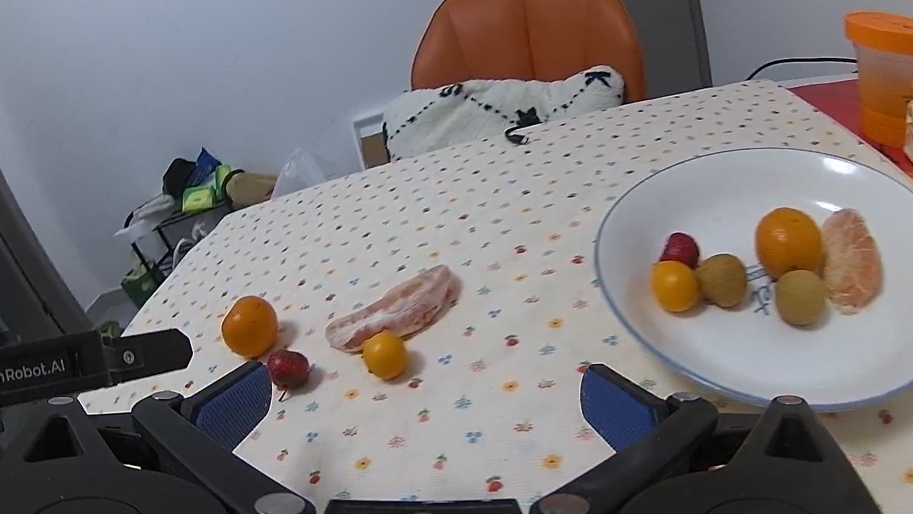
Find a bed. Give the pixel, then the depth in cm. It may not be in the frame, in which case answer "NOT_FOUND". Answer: NOT_FOUND
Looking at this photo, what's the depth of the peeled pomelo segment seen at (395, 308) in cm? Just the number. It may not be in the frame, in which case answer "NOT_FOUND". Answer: 27.9
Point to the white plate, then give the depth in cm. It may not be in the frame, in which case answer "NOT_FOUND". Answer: (735, 185), 25.7 centimetres
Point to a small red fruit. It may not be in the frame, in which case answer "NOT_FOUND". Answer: (288, 367)
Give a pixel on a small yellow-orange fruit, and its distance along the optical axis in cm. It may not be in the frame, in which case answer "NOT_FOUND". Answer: (384, 355), 24.9 centimetres
